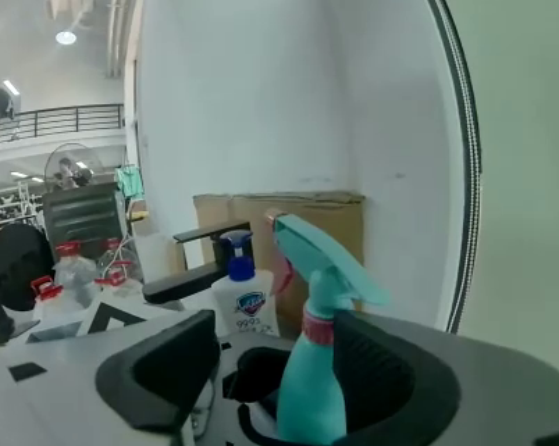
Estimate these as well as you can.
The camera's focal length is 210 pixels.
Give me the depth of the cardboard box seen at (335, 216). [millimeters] ~251 millimeters
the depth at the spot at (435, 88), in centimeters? ~14.1 centimeters
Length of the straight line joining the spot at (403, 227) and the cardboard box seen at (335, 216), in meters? ~0.080 meters
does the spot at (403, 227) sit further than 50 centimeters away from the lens No
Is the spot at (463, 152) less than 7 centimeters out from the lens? No
